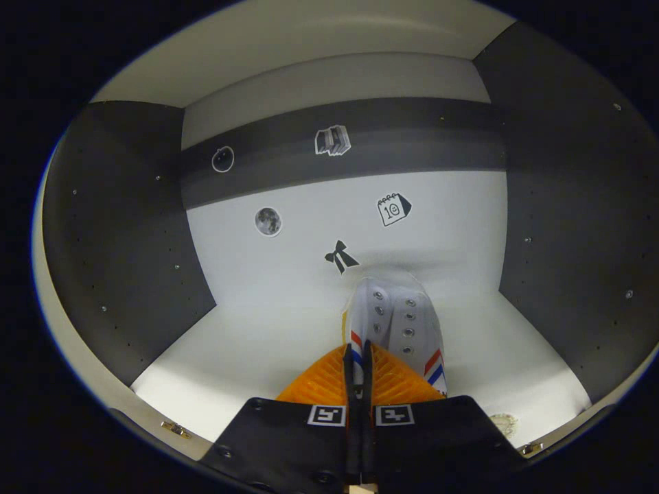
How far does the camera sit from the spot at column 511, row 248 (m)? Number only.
0.226
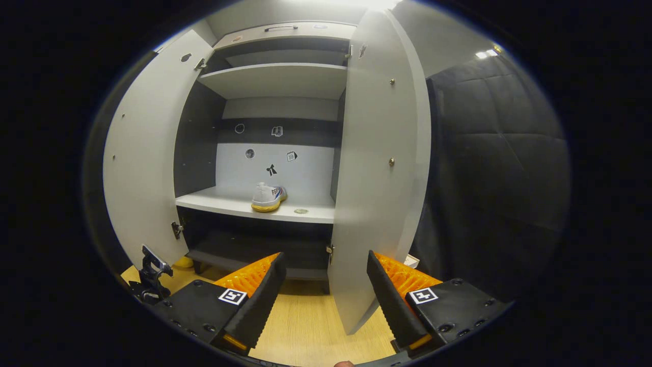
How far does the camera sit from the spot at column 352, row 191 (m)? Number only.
0.262
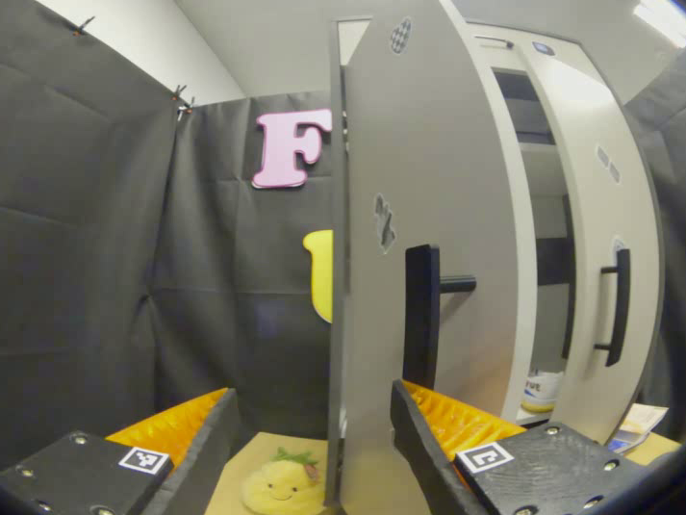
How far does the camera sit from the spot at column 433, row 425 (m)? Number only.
0.099
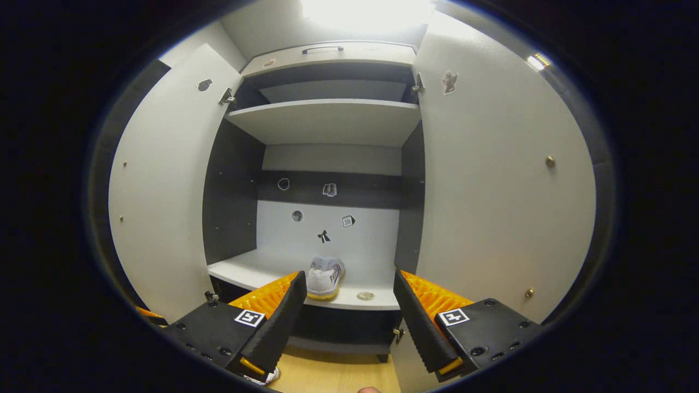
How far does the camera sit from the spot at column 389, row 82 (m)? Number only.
0.368
